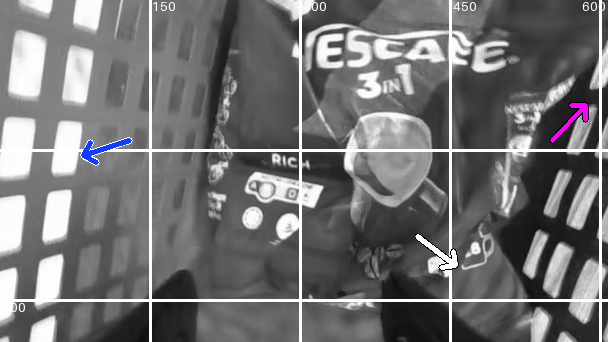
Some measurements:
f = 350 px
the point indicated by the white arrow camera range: 0.17 m
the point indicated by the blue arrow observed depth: 0.18 m
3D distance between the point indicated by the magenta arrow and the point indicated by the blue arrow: 0.26 m
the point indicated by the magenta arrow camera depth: 0.18 m
